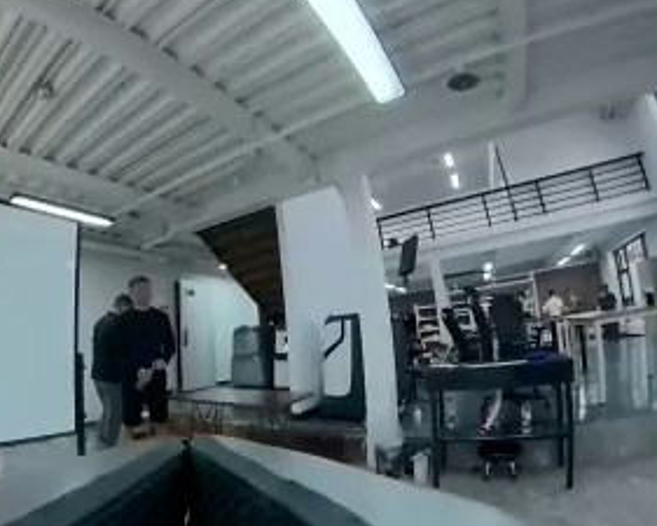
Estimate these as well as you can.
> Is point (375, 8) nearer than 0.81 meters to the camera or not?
no
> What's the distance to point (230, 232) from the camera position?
4.77 meters
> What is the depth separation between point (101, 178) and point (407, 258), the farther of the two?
0.87 meters
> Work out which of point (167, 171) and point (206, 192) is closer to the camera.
point (167, 171)
